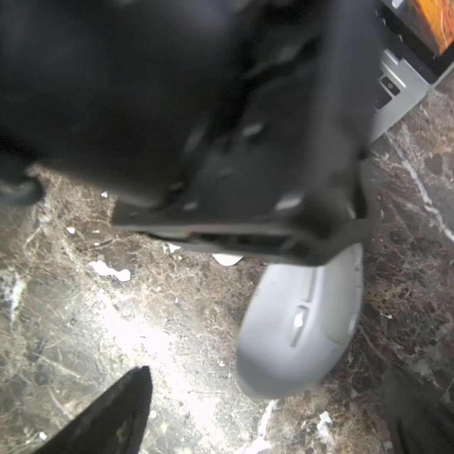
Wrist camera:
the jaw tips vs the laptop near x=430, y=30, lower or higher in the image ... lower
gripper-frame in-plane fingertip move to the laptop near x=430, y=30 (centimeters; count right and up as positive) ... [+12, +13]
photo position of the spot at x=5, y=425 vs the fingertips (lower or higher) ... lower
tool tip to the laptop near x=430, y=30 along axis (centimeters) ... 17
